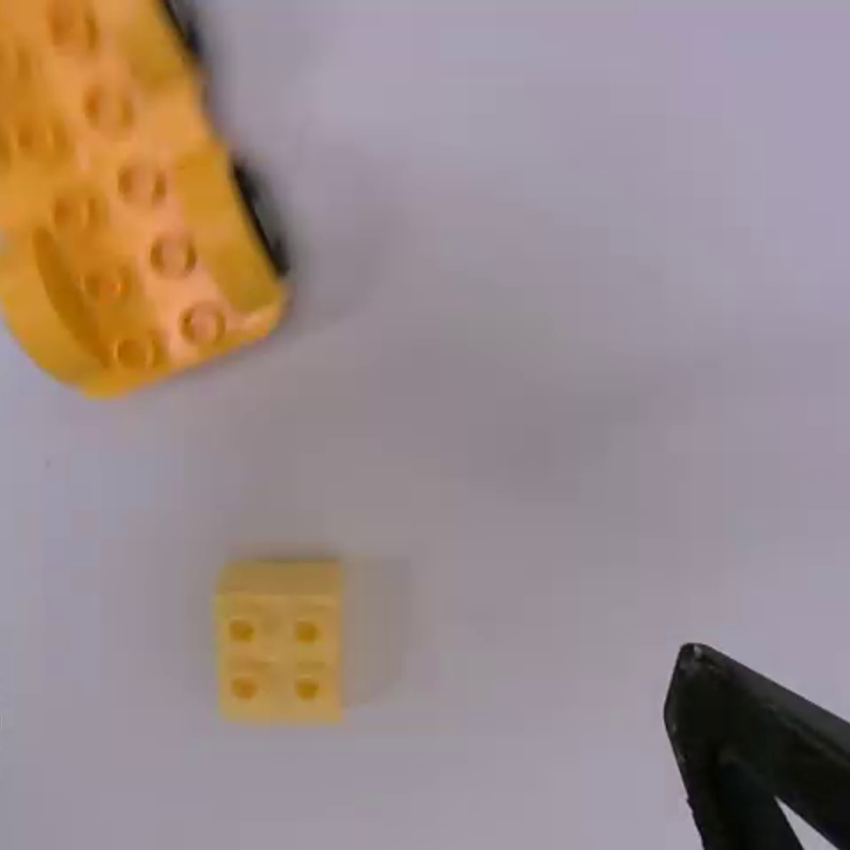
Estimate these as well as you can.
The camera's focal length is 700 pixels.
Input: Estimate how far from the lens the small block is.
Output: Depth: 17 centimetres.
Input: What width must the gripper clear to close on the small block?
Output: Best guess: 3 centimetres.
